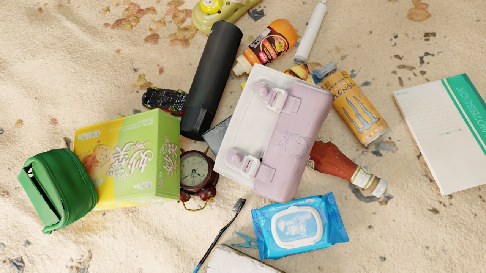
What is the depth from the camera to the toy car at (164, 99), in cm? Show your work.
Edges: (142, 94), (184, 103)
Actual size parallel to the image plane ≈ 8.9 cm
Apparent size = √((184 − 142)² + (103 − 94)²) = 43 px
Focal length ≈ 350 px
Depth = focal length × actual size ÷ apparent size = 350 × 8.9 ÷ 43 = 72.4 cm
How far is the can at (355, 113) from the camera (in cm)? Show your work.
Edges: (329, 75), (378, 139)
Actual size parallel to the image plane ≈ 15.2 cm
Apparent size = √((378 − 329)² + (139 − 75)²) = 81 px
Depth = focal length × actual size ÷ apparent size = 350 × 15.2 ÷ 81 = 65.7 cm
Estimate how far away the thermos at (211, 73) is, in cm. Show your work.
Edges: (231, 23), (189, 139)
Actual size parallel to the image plane ≈ 24.6 cm
Apparent size = √((231 − 189)² + (139 − 23)²) = 123 px
Depth = focal length × actual size ÷ apparent size = 350 × 24.6 ÷ 123 = 70.0 cm
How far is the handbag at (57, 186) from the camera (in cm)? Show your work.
Edges: (42, 152), (74, 222)
Actual size parallel to the image plane ≈ 13.1 cm
Apparent size = √((74 − 42)² + (222 − 152)²) = 77 px
Depth = focal length × actual size ÷ apparent size = 350 × 13.1 ÷ 77 = 59.5 cm
